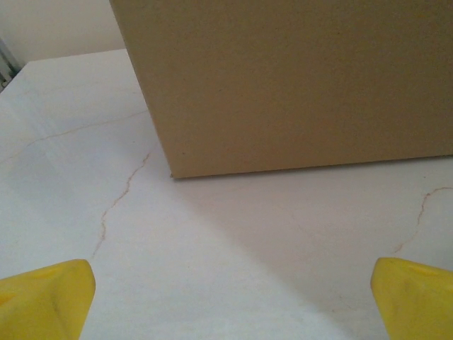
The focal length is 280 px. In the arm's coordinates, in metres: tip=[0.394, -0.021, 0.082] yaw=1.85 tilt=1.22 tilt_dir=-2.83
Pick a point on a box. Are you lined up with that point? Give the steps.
Box: at (263, 85)
Spot straight below the gripper: (242, 329)
Error right in the image ≈ 0.020 m
Error up in the image ≈ 0.098 m
Image right, in the arm's axes = (cos(yaw), sin(yaw)) = (cos(1.85), sin(1.85)) = (-0.276, 0.961)
Image up, in the arm's axes = (-sin(yaw), cos(yaw)) = (-0.961, -0.276)
Move = error right × image right + error up × image up = 0.020 × (-0.276, 0.961) + 0.098 × (-0.961, -0.276) = (-0.100, -0.008) m
Goal = tip + move = (0.394, -0.021) + (-0.100, -0.008) = (0.294, -0.029) m
Distance to move = √((-0.100)² + (-0.008)²) = 0.100 m
Lined up (within 0.02 m)? 0.100 ≥ 0.02, so no
